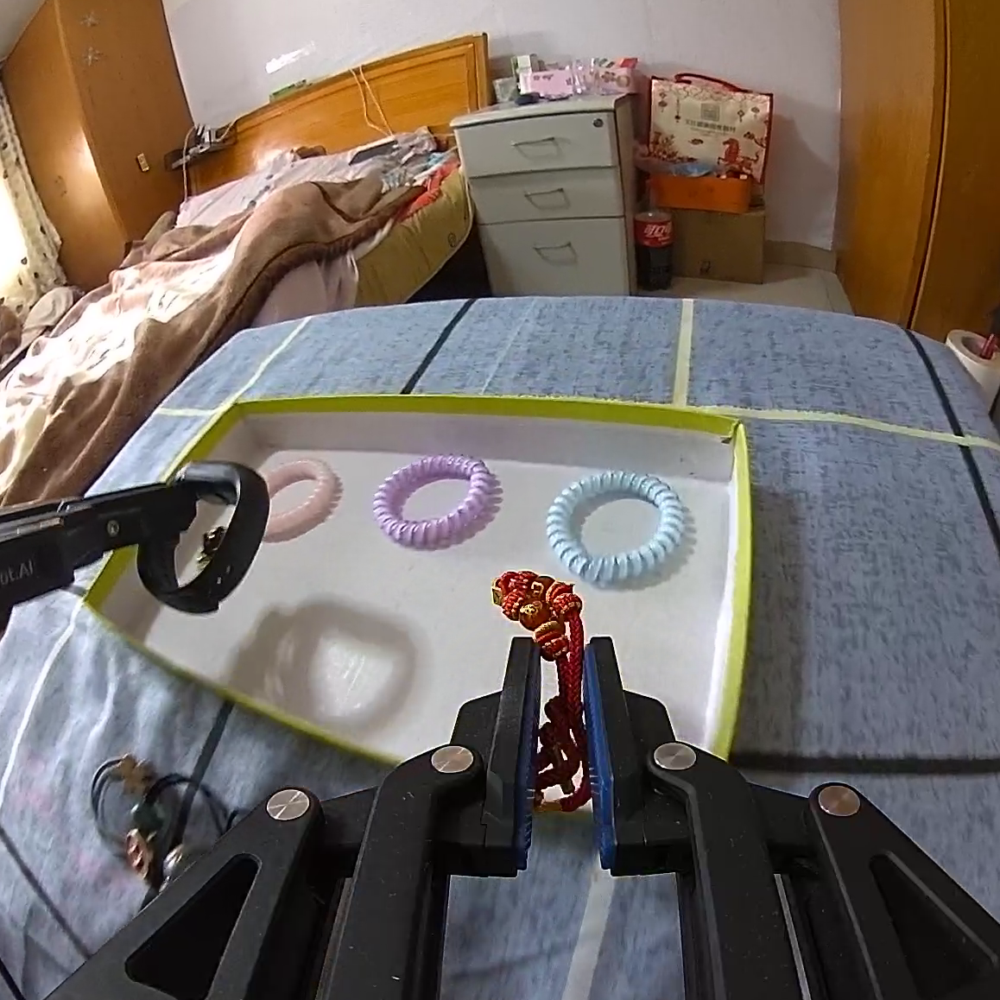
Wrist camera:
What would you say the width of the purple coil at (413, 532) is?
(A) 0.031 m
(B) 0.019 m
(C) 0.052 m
C
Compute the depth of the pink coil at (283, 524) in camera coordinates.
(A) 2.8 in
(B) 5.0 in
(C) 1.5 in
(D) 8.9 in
D
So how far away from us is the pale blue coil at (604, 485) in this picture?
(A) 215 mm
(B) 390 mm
A
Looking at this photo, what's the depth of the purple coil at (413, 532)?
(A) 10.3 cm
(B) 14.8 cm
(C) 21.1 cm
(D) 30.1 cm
C
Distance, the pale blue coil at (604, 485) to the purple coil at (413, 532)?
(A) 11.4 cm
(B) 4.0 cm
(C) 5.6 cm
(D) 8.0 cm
D
